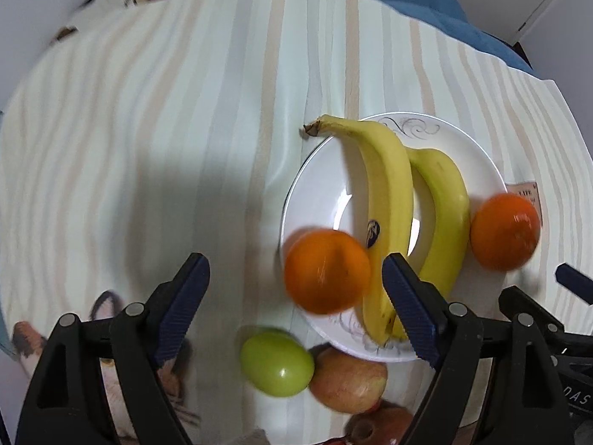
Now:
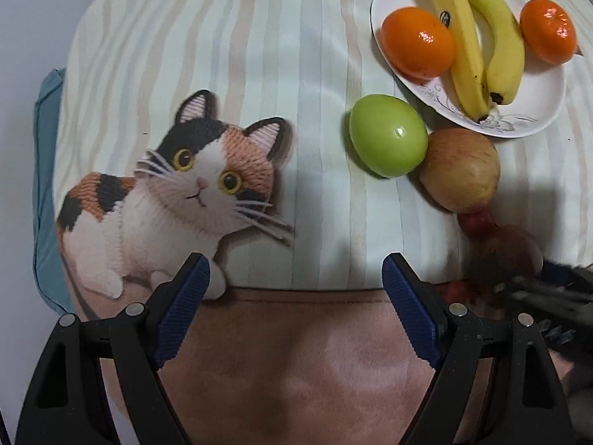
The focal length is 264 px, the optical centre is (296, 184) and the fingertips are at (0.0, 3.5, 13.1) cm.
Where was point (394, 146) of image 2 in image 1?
[278, 383]
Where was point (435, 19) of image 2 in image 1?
[354, 240]
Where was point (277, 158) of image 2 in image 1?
[180, 373]
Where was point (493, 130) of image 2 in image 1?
[391, 353]
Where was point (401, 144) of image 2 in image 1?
[285, 380]
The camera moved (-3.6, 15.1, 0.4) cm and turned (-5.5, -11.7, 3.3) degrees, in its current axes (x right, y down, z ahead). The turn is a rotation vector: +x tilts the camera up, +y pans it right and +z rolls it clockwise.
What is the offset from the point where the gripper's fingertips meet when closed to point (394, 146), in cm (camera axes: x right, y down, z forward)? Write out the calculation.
In image 1: (278, 383)
Lens distortion: too large to triangulate
Depth by eye ≈ 15.3 cm
Right of the camera ≈ 6.1 cm
Down from the camera ≈ -2.3 cm
From the fingertips = (right, down, depth) - fingertips = (6.1, -2.3, 15.3) - (0.0, 3.5, 13.1) = (6.1, -5.8, 2.2) cm
Between the fingers? no
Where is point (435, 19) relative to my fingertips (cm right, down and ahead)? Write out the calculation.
In image 1: (354, 240)
Lens distortion: too large to triangulate
Depth by eye ≈ 15.3 cm
Right of the camera ≈ 10.8 cm
Down from the camera ≈ -12.8 cm
From the fingertips = (right, down, depth) - fingertips = (10.8, -12.8, 15.3) - (0.0, 3.5, 13.1) = (10.8, -16.3, 2.2) cm
Between the fingers? no
